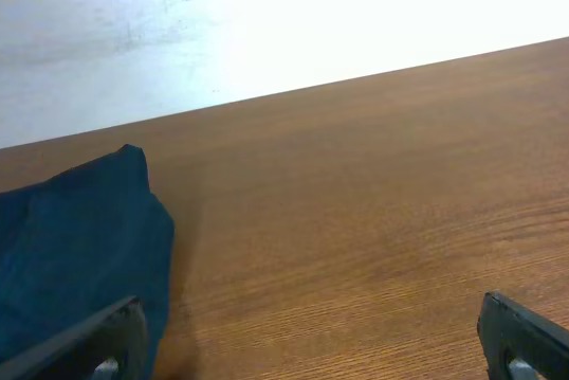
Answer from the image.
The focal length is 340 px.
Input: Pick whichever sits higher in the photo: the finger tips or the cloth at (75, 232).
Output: the cloth at (75, 232)
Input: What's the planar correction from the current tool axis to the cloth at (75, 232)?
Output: left by 20.9 centimeters, down by 9.1 centimeters
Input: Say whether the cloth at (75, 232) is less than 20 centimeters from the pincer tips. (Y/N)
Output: N
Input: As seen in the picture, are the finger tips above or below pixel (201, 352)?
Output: above
